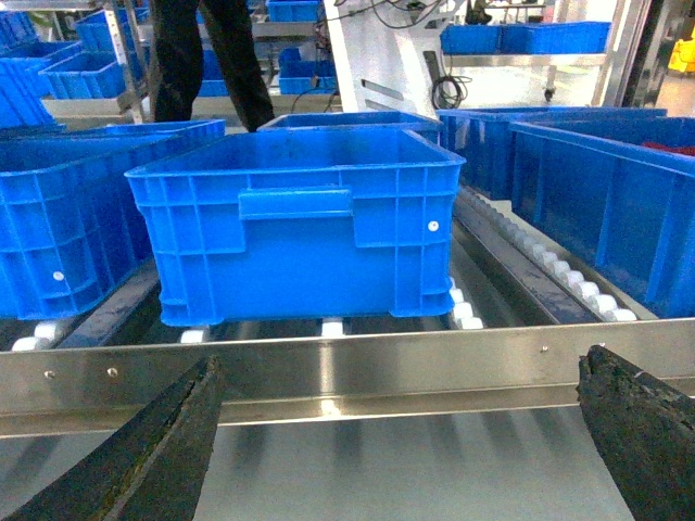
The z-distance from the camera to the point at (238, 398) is 420 mm.
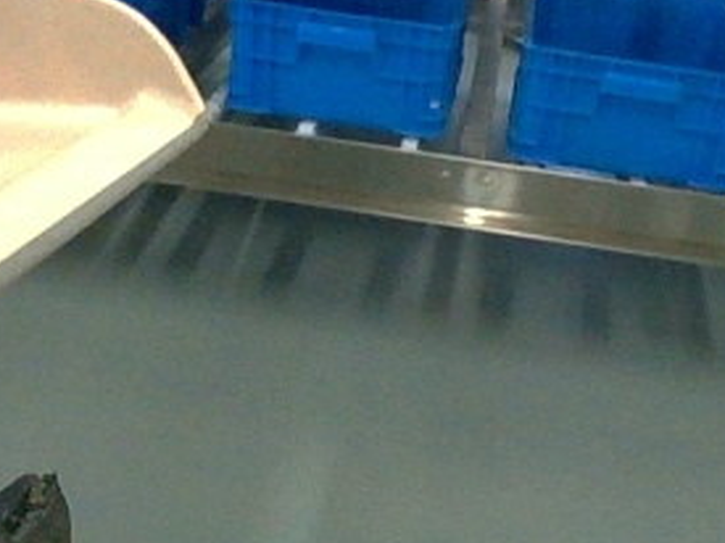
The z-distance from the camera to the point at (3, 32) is 303 mm.
